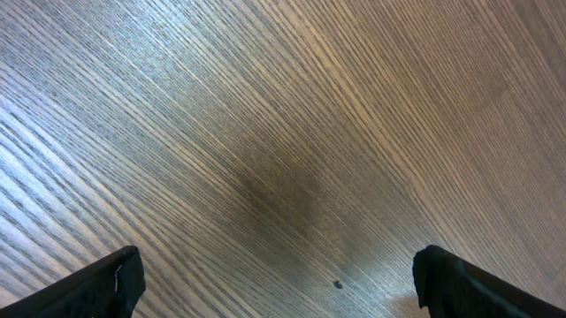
How much more remote from the camera is the spot at (524,102) than the spot at (15,80)? Answer in mm. Answer: 69
Give me the depth of the spot at (245,173). Answer in mm. Answer: 159
Find the depth of the spot at (407,133). Answer in mm. Answer: 180
How far is the spot at (12,210) from me, looking through this camera? Answer in mm. Answer: 136
